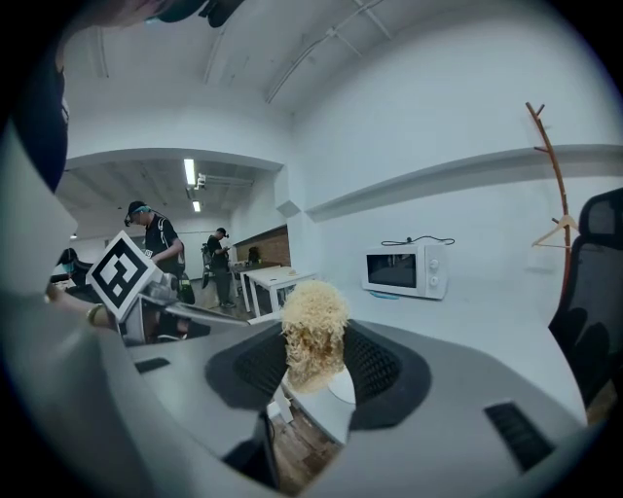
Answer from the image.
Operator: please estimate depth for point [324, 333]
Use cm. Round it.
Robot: 10 cm.
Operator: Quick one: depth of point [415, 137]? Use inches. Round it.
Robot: 30 in.
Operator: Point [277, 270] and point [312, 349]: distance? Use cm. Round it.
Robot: 183 cm.
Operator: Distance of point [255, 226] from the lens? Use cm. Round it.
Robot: 333 cm.
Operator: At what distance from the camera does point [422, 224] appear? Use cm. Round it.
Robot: 93 cm.
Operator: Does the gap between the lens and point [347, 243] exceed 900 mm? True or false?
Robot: True.
